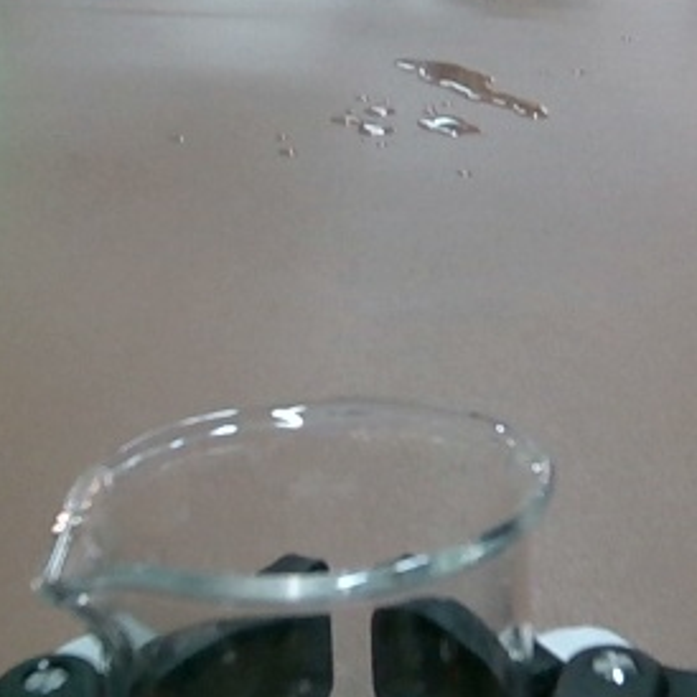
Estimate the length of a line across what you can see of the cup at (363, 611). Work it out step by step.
Physical size: about 5.1 cm
Edges: (72, 611), (527, 611)
Size in pixels = 527 - 72 = 455 px
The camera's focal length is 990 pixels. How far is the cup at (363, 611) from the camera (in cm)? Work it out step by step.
Depth = focal length * physical size / size in pixels = 990 * 5.1 / 455 = 11.1 cm
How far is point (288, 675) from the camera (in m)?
0.10
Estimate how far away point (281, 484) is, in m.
0.15
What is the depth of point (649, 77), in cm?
65.2
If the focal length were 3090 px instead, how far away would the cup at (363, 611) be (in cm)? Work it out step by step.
Depth = focal length * physical size / size in pixels = 3090 * 5.1 / 455 = 34.6 cm
